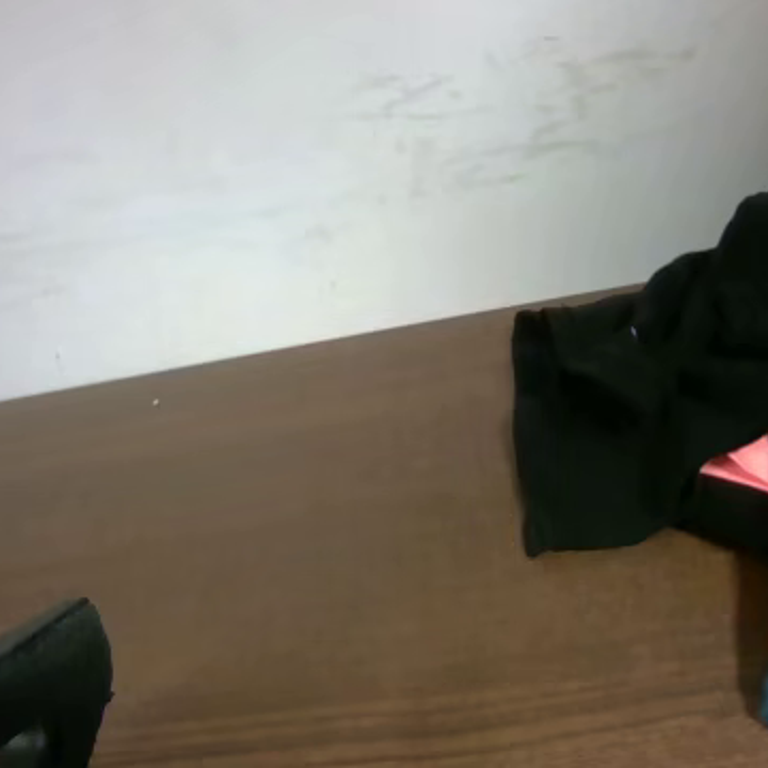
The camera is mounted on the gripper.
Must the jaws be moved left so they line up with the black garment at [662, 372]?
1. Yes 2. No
2.
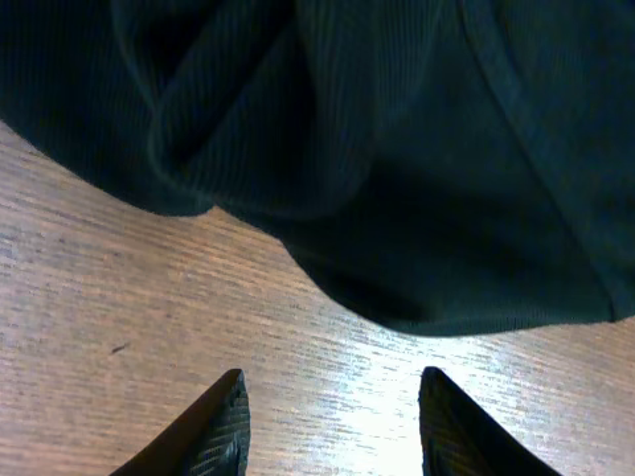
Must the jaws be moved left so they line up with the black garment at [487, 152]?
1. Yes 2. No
2.
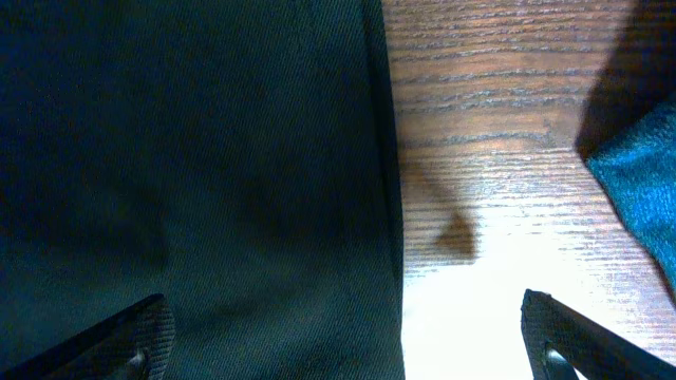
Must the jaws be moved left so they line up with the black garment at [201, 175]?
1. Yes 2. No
1.
